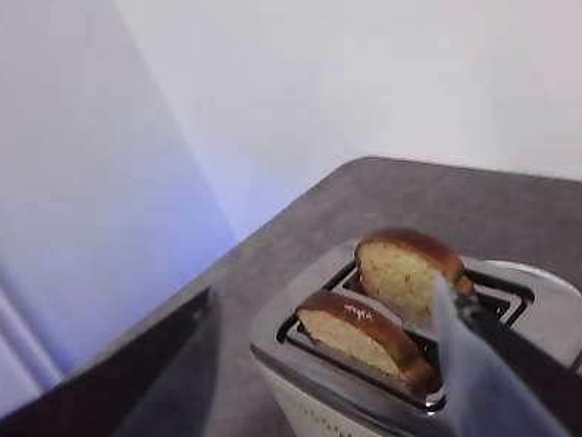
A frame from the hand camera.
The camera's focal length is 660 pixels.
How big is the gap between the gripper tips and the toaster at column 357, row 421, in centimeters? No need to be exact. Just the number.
32
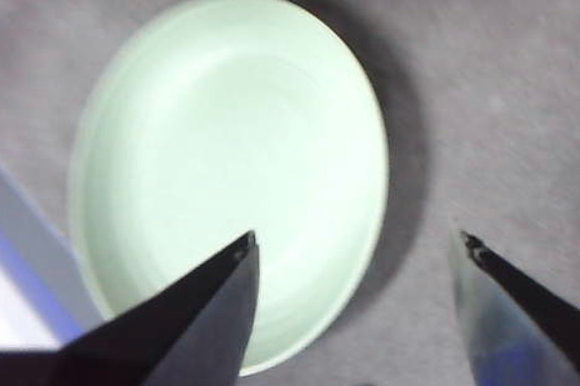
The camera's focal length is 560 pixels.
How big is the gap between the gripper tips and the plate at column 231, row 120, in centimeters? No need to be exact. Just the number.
22
